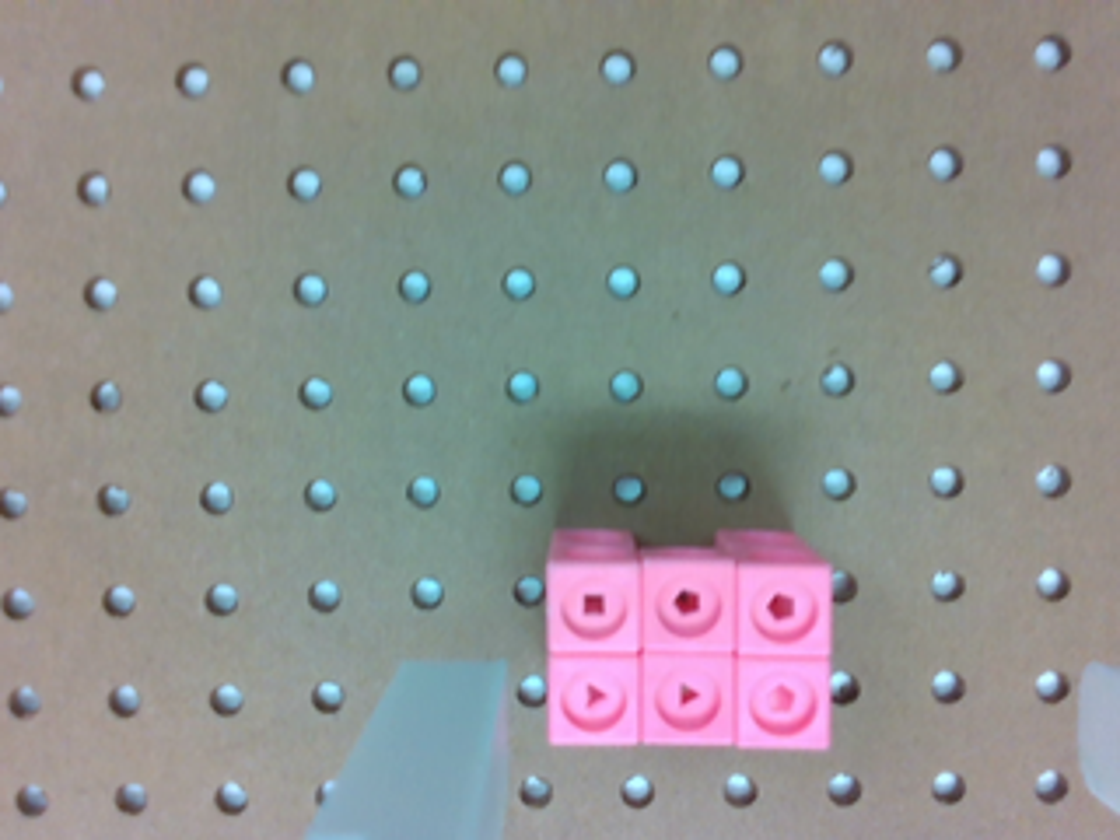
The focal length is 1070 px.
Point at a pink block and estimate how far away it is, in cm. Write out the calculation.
Position in the image: (593, 691)
Endpoints: (551, 700), (638, 700)
Apparent span = 638 - 551 = 87 px
True span: about 1.8 cm
Depth = focal length * true span / apparent span = 1070 * 1.8 / 87 = 22.1 cm
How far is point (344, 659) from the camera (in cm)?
26.5
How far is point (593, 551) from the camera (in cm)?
23.4
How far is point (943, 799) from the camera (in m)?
0.265
